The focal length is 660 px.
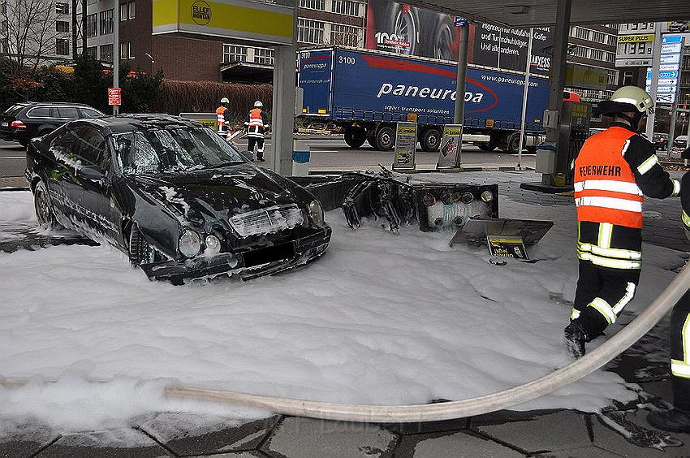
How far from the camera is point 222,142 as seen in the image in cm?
743

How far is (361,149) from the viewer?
28.8 meters

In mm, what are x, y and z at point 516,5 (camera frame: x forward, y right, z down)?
(15578, 4066, -5297)

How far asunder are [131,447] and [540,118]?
3434cm

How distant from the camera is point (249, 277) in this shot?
5.71 meters

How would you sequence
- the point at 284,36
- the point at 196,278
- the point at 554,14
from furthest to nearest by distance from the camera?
the point at 554,14, the point at 284,36, the point at 196,278

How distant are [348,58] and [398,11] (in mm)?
41181

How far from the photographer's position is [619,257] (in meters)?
4.33

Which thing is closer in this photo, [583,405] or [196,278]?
[583,405]

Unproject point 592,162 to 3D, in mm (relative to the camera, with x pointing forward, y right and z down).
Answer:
(4426, 1669, -445)

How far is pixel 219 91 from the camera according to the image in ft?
148

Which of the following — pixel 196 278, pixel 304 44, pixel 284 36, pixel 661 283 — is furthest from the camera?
pixel 304 44

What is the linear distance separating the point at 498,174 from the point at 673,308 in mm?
15599

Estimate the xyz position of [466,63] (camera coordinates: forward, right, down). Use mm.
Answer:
(19609, 3618, -4925)

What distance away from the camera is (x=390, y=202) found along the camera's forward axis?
786cm

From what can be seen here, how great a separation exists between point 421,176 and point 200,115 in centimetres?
595

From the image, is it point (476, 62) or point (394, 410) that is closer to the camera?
point (394, 410)

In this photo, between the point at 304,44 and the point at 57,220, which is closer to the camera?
the point at 57,220

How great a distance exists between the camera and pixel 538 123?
3488cm

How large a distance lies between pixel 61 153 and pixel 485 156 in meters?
23.8

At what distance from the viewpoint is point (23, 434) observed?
129 inches

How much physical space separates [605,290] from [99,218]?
182 inches

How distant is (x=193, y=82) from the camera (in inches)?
1757
